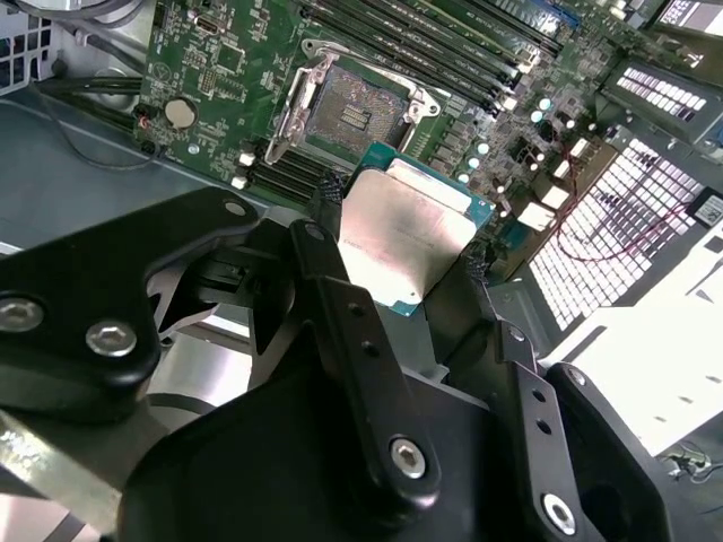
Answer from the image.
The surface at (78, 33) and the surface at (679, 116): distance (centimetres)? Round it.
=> 37 cm
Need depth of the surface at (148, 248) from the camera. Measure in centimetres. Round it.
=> 8 cm
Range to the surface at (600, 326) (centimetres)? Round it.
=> 25 cm
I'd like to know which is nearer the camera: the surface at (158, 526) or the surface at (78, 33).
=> the surface at (158, 526)
